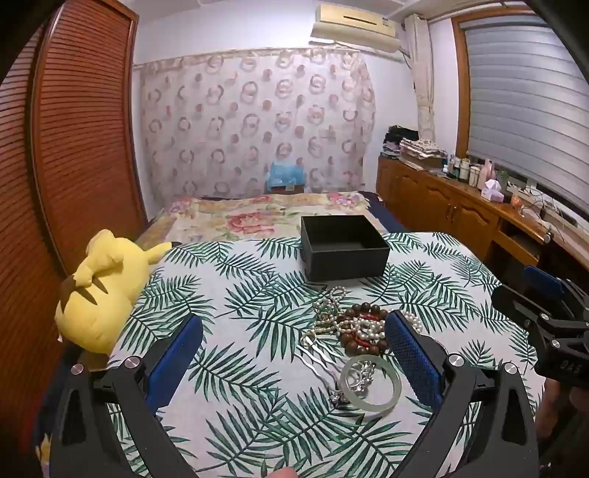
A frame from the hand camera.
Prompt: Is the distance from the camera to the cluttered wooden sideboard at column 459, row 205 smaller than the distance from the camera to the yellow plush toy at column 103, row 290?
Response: no

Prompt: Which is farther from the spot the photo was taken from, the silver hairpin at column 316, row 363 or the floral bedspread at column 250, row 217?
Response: floral bedspread

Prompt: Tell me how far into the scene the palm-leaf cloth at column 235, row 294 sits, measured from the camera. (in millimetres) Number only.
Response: 330

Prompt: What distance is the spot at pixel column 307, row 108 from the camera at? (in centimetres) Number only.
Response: 184.8

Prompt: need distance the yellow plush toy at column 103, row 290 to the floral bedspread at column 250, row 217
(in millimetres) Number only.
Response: 924

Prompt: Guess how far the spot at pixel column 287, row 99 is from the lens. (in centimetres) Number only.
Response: 178.1

